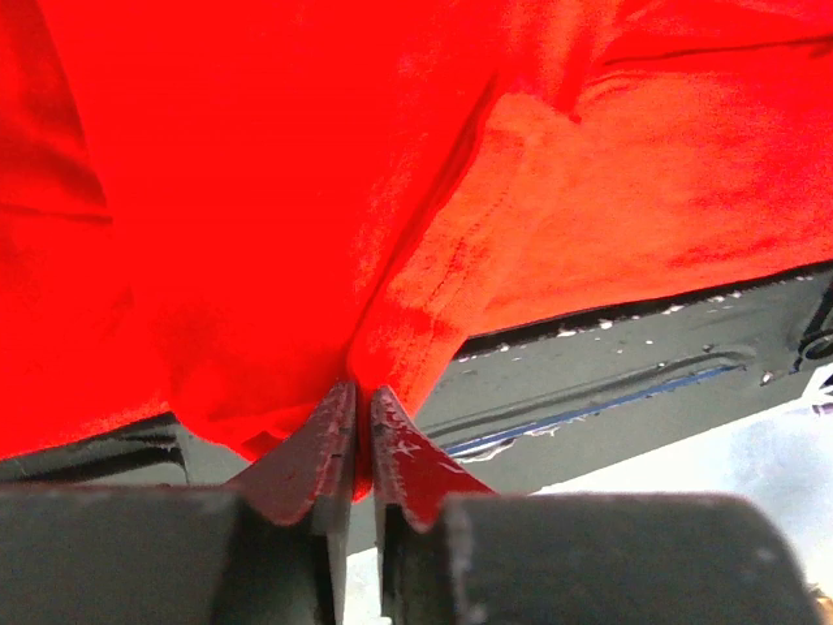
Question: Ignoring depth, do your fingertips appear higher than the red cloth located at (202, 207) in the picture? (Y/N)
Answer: N.

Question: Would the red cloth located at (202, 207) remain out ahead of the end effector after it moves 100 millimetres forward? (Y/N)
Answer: N.

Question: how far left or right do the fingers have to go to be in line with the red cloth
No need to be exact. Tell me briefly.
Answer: Roughly 44 millimetres left for the red cloth.

